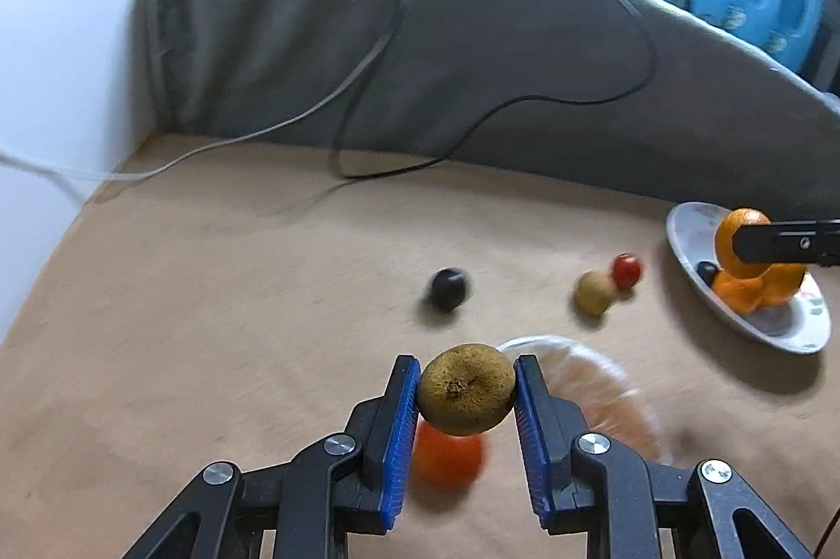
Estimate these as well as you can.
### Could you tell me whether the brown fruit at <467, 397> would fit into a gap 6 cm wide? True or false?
True

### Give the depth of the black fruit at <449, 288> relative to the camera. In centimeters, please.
Roughly 22 cm

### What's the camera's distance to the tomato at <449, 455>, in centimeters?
Roughly 14 cm

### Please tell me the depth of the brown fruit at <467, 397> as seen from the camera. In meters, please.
Roughly 0.10 m

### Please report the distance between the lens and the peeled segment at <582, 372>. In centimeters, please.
Roughly 19 cm

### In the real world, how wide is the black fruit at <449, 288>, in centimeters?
Roughly 3 cm

